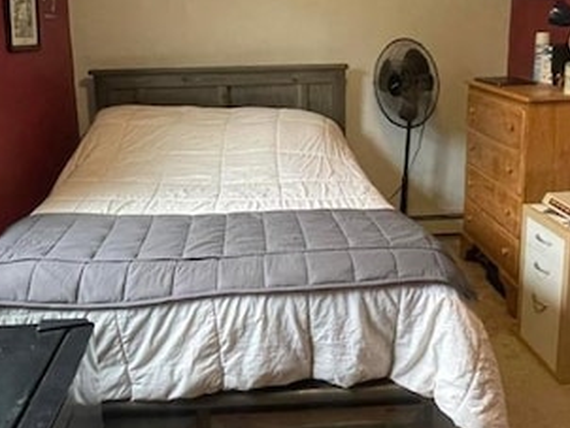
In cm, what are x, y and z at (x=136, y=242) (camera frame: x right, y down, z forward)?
(-46, 8, 185)

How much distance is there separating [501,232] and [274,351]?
1691 mm

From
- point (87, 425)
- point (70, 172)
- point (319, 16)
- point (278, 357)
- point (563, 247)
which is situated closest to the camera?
point (87, 425)

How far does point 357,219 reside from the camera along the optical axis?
2.02 metres

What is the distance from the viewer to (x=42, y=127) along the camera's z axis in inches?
114

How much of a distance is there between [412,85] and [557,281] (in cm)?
142

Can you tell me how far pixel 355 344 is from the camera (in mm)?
1643

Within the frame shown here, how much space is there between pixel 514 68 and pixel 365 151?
1.03 m

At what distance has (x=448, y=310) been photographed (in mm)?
1644

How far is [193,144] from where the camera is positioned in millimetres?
2869

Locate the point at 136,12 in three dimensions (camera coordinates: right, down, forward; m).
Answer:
(-0.87, -1.19, 3.29)

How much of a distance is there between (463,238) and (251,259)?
206 centimetres

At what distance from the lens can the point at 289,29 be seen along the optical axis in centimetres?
338

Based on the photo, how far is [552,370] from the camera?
2.42m

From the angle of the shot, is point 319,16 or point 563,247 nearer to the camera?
point 563,247

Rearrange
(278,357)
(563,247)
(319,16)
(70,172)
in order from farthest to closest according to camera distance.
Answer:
1. (319,16)
2. (70,172)
3. (563,247)
4. (278,357)

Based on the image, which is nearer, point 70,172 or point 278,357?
point 278,357

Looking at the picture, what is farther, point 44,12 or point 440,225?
point 440,225

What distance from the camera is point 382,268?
1.67 m

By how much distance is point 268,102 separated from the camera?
3.39 meters

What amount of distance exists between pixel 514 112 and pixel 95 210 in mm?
1892

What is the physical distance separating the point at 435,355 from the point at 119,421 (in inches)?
34.5
